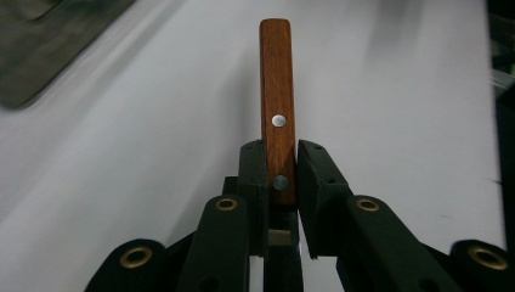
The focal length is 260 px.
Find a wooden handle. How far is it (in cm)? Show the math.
Location: (277, 133)
Endpoints: (261, 114), (292, 113)
Size in pixels = √((292 - 261)² + (114 - 113)²) = 31 px
Actual size ≈ 1.2 cm
Depth = focal length · actual size / size in pixels = 260 · 1.2 / 31 = 10.1 cm
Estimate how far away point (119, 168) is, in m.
0.13
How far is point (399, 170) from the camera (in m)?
0.15
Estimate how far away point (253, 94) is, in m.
0.16
